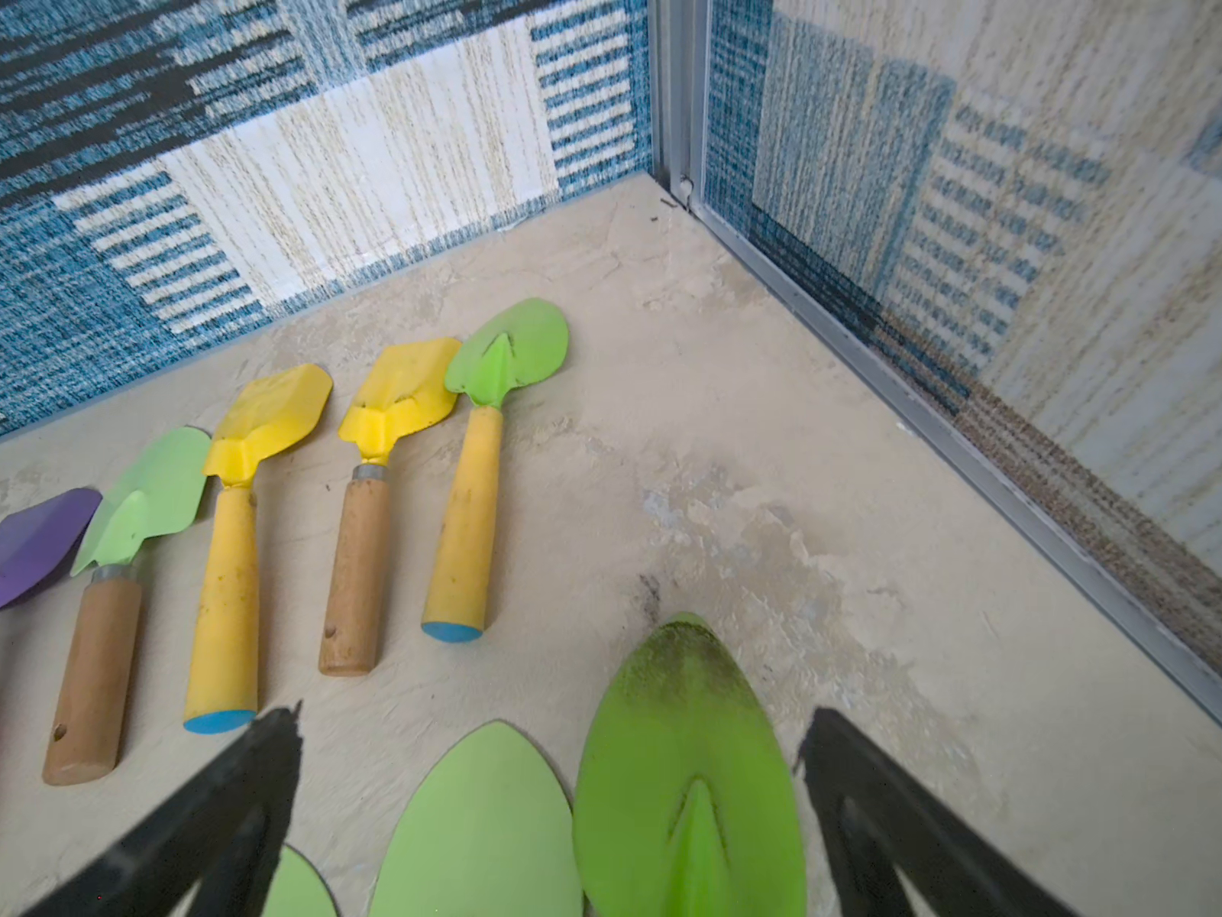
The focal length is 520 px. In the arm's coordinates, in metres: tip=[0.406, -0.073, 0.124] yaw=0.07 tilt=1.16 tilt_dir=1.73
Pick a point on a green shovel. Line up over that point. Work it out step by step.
Green shovel: at (690, 795)
Spot straight below the gripper: (607, 809)
Gap right in the picture ≈ 0.025 m
Gap up in the picture ≈ 0.003 m
Picture right, in the arm's axes = (cos(yaw), sin(yaw)) = (cos(0.07), sin(0.07)) = (0.998, 0.070)
Picture up, in the arm's axes = (-sin(yaw), cos(yaw)) = (-0.070, 0.998)
Move = gap right · picture right + gap up · picture up = 0.025 · (0.998, 0.070) + 0.003 · (-0.070, 0.998) = (0.025, 0.005) m
Goal = tip + move = (0.406, -0.073) + (0.025, 0.005) = (0.431, -0.068) m
Length of the move = √(0.025² + 0.005²) = 0.025 m
Lined up to begin with (within 0.02 m)? 0.025 ≥ 0.02, so no
